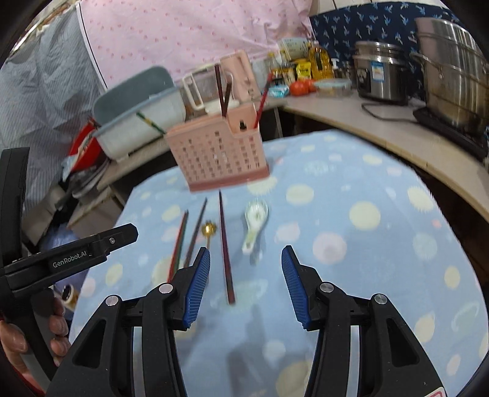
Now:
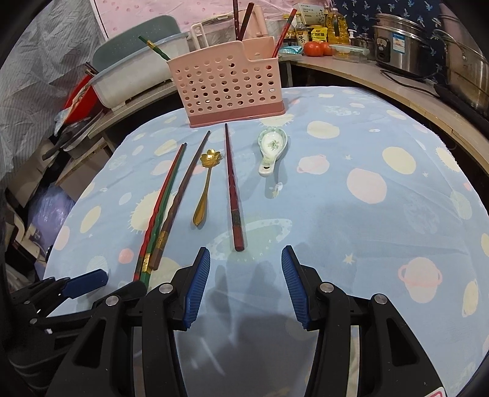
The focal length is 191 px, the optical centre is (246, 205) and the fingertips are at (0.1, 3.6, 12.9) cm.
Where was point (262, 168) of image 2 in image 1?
[245, 245]
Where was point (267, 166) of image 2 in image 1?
[249, 242]
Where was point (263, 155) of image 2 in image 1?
[248, 228]
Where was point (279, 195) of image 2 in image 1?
[260, 262]
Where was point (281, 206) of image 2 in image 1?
[260, 271]
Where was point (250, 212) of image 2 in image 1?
[238, 277]
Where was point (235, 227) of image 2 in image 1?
[228, 288]
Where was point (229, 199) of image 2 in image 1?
[223, 265]
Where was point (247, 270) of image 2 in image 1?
[237, 318]
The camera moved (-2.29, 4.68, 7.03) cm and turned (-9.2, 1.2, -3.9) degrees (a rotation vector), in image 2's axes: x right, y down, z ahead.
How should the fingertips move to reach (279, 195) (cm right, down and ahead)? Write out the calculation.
Same point in image 1: (260, 262)
Lens distortion: too large to triangulate
Depth by eye ≈ 18.3 cm
Right of the camera = (x − centre x) × depth ÷ focal length = (279 − 246) × 18.3 ÷ 191 = 3.2 cm
Down from the camera = (y − centre y) × depth ÷ focal length = (195 − 205) × 18.3 ÷ 191 = -1.0 cm
From the fingertips = (right, down, depth) − fingertips = (3.2, -1.0, 18.3) − (0.1, 3.6, 12.9) = (3.1, -4.6, 5.4) cm
Between the fingers? no
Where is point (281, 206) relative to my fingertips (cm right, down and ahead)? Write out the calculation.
Same point in image 1: (260, 271)
Lens distortion: too large to triangulate
Depth by eye ≈ 17.4 cm
Right of the camera = (x − centre x) × depth ÷ focal length = (281 − 246) × 17.4 ÷ 191 = 3.2 cm
Down from the camera = (y − centre y) × depth ÷ focal length = (206 − 205) × 17.4 ÷ 191 = 0.1 cm
From the fingertips = (right, down, depth) − fingertips = (3.2, 0.1, 17.4) − (0.1, 3.6, 12.9) = (3.1, -3.5, 4.5) cm
Between the fingers? no
